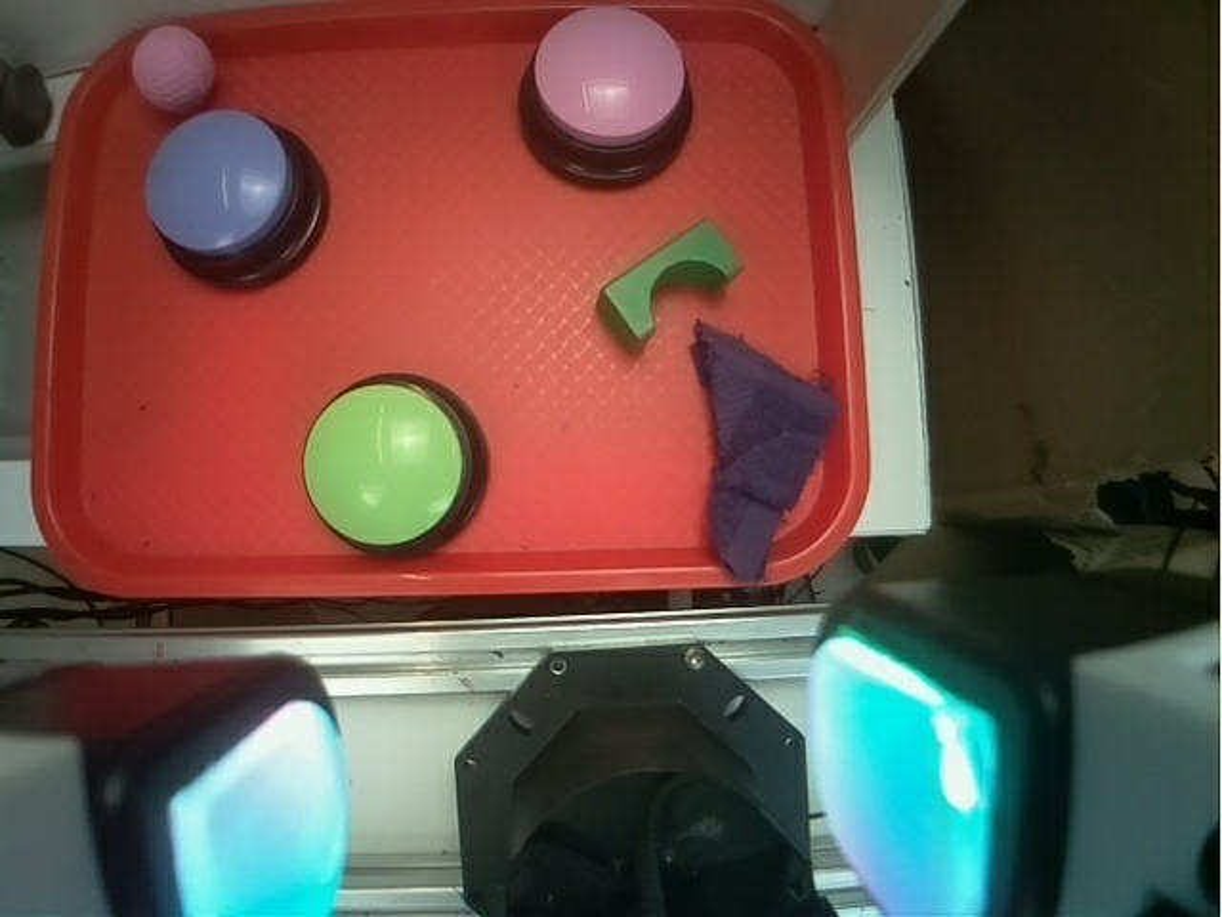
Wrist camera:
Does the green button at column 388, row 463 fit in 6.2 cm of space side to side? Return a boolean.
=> false
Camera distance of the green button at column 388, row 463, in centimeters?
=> 27.1 cm
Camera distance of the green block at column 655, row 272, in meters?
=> 0.282 m
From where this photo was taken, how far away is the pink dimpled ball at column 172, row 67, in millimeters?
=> 285 mm
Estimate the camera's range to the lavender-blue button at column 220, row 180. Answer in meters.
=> 0.278 m
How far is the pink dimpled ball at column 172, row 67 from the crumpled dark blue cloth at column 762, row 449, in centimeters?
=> 33.9 cm
